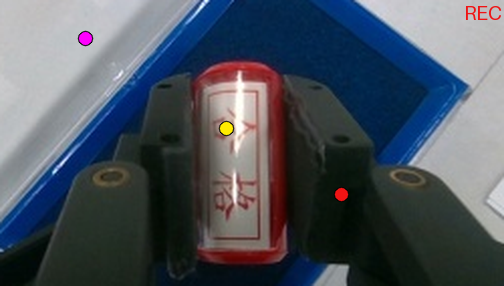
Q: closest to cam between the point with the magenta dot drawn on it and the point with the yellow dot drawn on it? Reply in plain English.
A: Between the point with the magenta dot drawn on it and the point with the yellow dot drawn on it, the one more in the foreground is the point with the yellow dot drawn on it.
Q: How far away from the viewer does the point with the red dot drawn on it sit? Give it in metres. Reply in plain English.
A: From where the picture was taken, the point with the red dot drawn on it is about 0.087m away.
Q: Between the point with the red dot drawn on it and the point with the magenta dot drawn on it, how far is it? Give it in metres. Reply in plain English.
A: The distance from the point with the magenta dot drawn on it to the point with the red dot drawn on it is 0.110m.
